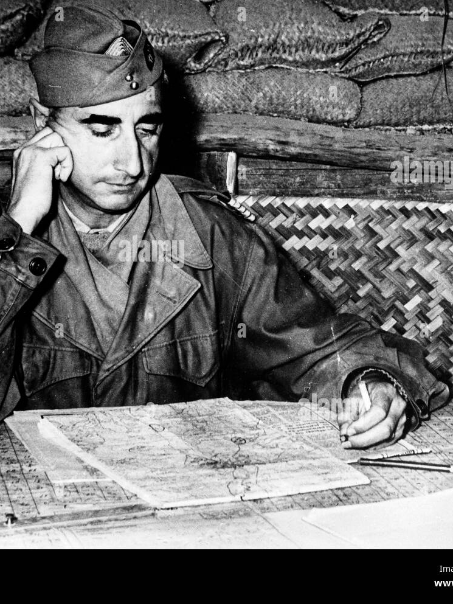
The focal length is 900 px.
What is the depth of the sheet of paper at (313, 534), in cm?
136.1
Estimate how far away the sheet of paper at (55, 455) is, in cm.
161.9
